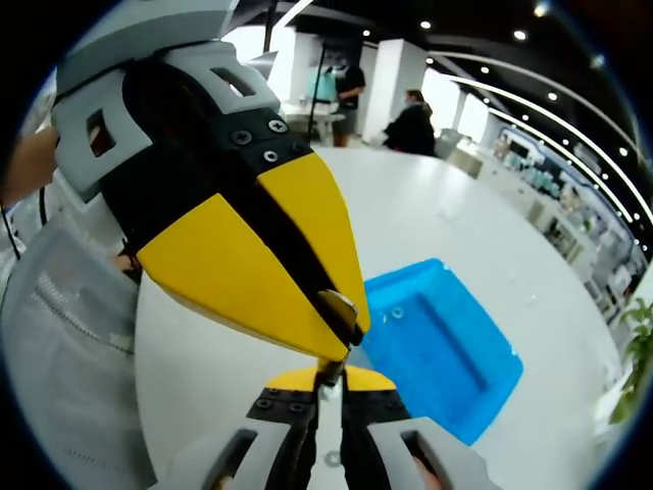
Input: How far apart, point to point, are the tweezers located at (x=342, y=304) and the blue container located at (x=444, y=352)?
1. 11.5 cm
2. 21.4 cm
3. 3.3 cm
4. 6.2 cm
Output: 2. 21.4 cm
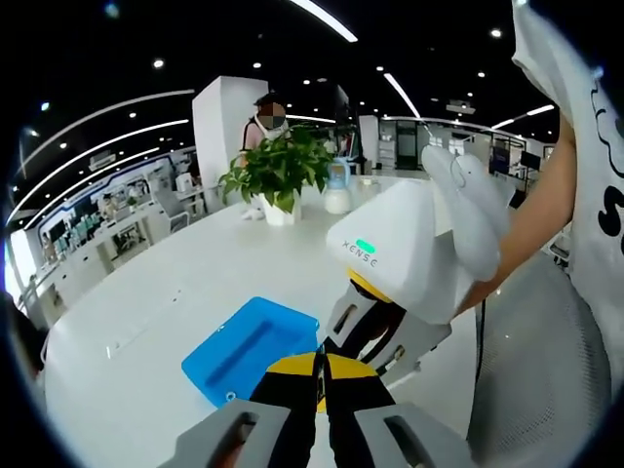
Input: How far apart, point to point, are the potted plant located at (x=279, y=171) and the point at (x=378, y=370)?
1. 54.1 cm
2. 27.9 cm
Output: 1. 54.1 cm
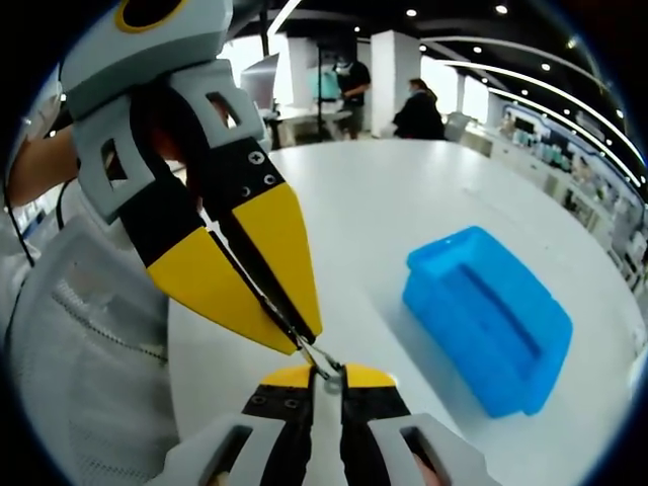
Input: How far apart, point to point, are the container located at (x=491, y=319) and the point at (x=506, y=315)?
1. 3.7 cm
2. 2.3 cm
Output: 2. 2.3 cm
